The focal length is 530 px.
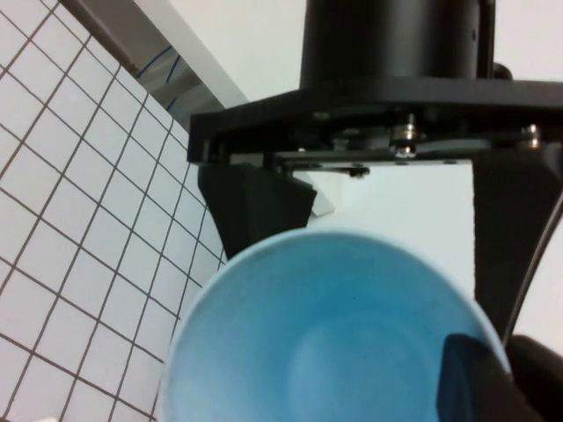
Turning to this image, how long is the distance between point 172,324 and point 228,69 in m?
0.291

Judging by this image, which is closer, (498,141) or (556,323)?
(498,141)

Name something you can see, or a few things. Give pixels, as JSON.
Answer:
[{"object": "cup", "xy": [325, 344]}]

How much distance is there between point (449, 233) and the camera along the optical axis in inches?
23.83

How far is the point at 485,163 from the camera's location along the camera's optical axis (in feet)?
0.431

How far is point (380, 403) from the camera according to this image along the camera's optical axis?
14.8 cm

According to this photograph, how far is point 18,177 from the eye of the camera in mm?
389

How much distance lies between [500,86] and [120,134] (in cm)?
42.6

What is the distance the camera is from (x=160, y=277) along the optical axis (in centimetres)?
47.7

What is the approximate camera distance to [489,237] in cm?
13.2

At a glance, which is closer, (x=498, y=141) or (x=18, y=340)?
(x=498, y=141)

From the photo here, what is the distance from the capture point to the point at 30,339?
1.171 ft

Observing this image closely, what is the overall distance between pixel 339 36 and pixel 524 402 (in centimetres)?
9.2

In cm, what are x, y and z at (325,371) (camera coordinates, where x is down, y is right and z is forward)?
(4.4, 1.4, 15.2)

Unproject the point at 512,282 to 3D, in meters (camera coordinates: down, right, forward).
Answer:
(0.016, 0.057, 0.128)

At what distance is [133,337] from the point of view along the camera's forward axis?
43.0 centimetres

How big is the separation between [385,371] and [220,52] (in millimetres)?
508

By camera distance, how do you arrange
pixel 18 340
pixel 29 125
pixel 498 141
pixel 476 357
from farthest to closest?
pixel 29 125 → pixel 18 340 → pixel 498 141 → pixel 476 357
